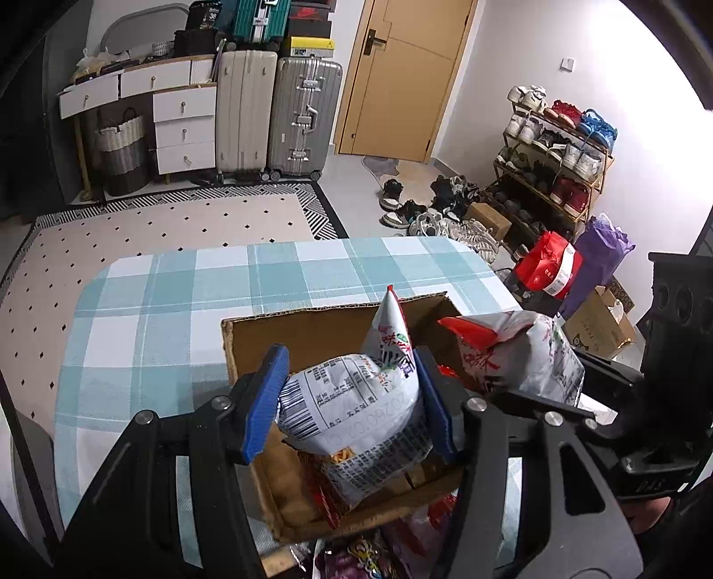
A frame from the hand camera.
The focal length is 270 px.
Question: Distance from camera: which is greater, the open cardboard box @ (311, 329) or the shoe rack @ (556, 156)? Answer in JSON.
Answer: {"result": "shoe rack"}

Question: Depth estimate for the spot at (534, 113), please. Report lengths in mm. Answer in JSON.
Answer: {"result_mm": 1309}

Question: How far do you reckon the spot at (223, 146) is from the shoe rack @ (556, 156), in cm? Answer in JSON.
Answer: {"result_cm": 212.7}

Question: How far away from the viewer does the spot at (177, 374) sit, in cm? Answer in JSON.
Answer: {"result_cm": 27.0}

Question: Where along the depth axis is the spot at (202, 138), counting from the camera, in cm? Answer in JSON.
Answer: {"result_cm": 139.9}

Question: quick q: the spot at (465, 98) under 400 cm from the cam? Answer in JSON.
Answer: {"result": true}

